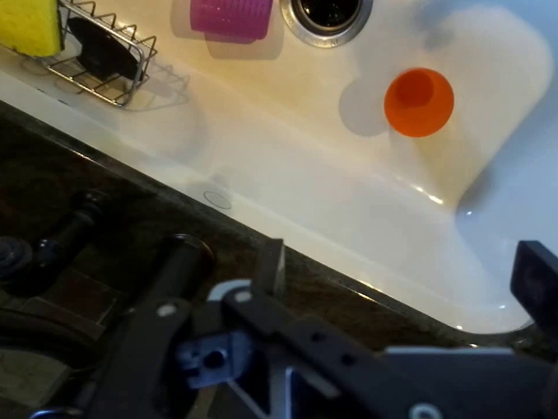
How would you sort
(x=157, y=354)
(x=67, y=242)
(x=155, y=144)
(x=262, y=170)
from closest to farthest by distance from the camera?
(x=157, y=354) → (x=67, y=242) → (x=155, y=144) → (x=262, y=170)

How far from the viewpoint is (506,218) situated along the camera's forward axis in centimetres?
53.4

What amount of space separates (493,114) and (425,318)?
28.3 cm

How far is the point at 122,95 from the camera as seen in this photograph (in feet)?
1.592

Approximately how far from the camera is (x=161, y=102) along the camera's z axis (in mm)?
513

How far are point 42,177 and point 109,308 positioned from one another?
0.155m

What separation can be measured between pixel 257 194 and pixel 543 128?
36.4 centimetres

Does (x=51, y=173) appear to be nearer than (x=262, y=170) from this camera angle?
Yes

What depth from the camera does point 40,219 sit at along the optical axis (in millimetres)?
467

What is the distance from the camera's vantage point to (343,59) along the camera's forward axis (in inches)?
21.42

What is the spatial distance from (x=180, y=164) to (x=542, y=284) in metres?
0.379

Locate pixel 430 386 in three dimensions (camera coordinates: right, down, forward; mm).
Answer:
(30, 35, 81)

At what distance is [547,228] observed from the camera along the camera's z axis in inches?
19.16

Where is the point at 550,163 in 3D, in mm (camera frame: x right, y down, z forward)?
(335, -57, 501)

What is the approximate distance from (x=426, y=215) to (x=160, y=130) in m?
0.367

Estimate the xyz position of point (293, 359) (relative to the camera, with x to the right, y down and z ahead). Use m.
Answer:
(0.003, 0.031, 0.089)

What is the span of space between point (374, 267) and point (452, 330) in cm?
10.3

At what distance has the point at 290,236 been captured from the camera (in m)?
0.450

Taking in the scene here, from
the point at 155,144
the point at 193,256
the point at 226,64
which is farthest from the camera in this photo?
the point at 226,64

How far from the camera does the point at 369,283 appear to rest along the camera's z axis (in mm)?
443

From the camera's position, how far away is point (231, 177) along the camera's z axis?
473 mm

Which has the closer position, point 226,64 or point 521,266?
point 521,266

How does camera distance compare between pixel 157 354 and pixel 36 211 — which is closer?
pixel 157 354
